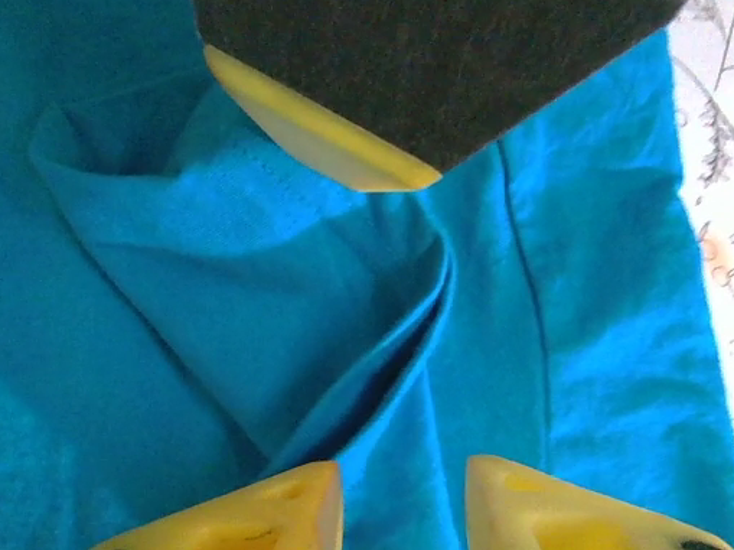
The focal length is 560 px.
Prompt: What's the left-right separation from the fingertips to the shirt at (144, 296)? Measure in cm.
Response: 5.9 to the left

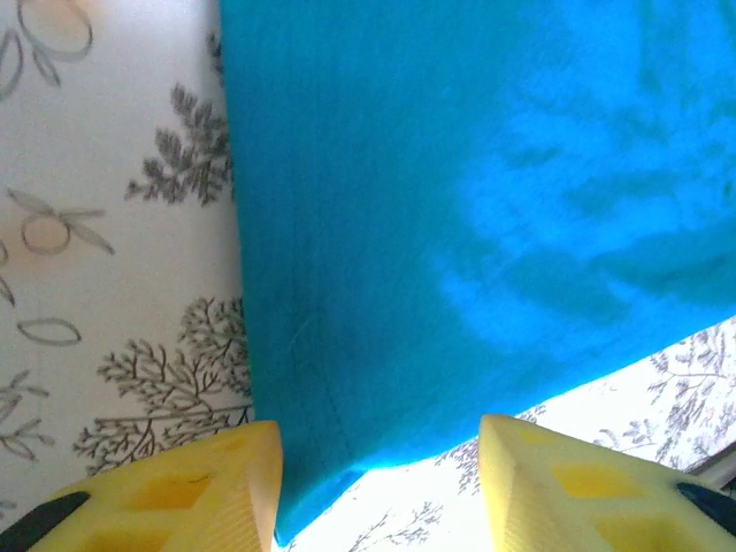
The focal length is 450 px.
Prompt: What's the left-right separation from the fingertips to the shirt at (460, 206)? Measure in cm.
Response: 2.3 to the right

